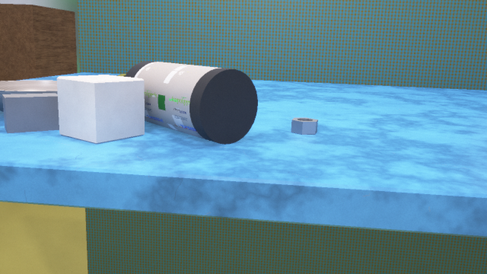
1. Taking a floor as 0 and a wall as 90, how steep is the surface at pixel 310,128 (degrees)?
90°.
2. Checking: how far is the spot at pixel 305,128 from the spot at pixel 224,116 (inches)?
4.1 inches.
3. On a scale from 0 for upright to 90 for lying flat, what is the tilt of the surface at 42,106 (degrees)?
0°.
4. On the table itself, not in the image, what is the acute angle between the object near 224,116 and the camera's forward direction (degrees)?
42°.
